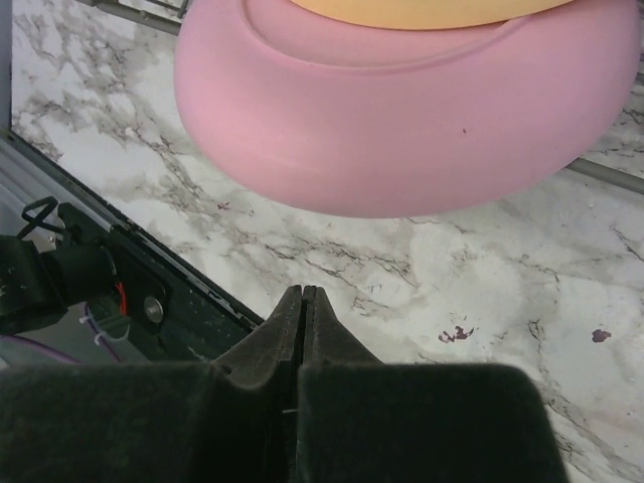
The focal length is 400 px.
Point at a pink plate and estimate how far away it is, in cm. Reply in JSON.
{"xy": [334, 118], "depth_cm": 12.4}
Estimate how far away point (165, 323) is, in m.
0.43
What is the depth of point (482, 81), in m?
0.12
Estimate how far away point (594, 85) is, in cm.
12.3
